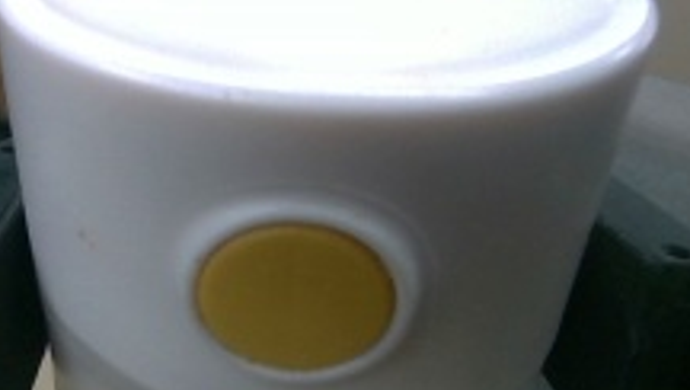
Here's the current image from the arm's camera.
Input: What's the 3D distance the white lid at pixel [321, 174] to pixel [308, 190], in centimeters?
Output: Approximately 0.2 cm.
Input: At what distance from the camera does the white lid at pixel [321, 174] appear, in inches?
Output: About 2.2 in.
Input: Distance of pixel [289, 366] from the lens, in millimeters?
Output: I'd say 66 mm.
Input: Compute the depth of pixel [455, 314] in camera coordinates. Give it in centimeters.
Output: 6.7 cm, roughly.
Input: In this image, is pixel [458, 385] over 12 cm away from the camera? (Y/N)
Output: N
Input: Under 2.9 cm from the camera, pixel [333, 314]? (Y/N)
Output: N
